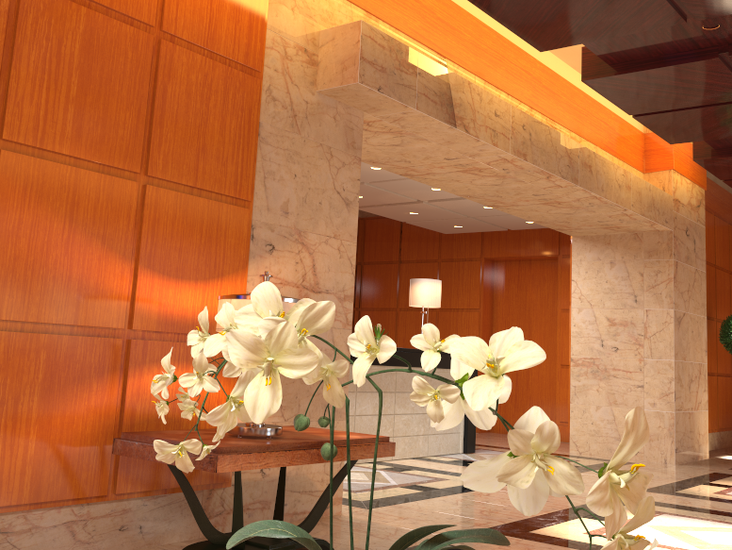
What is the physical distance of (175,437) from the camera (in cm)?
390

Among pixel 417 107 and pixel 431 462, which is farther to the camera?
pixel 431 462

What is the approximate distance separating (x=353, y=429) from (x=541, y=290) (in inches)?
220

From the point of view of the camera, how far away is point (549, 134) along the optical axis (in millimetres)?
7444

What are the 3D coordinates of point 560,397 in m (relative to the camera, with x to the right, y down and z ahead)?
(2.79, 1.75, 12.14)

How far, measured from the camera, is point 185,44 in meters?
4.57

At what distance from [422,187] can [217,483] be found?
206 inches

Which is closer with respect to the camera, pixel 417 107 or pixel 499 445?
pixel 417 107

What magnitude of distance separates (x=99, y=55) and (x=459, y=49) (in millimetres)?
3588

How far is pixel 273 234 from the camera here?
5.13 metres

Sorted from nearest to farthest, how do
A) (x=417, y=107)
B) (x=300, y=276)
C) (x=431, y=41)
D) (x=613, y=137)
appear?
(x=300, y=276) < (x=417, y=107) < (x=431, y=41) < (x=613, y=137)

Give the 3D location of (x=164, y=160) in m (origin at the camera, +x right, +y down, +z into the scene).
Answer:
(-1.07, -0.61, 4.42)

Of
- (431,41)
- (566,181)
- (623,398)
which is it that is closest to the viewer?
(431,41)

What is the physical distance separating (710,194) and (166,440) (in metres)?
10.9

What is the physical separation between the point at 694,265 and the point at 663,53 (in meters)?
5.19

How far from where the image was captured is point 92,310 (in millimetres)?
4075

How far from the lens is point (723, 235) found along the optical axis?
13.0 m

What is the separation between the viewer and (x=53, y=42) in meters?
3.91

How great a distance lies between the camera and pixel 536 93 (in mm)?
8018

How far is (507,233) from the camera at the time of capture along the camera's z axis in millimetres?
12947

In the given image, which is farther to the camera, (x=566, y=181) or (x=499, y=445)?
(x=499, y=445)

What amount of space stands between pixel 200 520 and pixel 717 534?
3483 mm

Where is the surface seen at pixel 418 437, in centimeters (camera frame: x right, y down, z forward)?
(57, 174, 912)
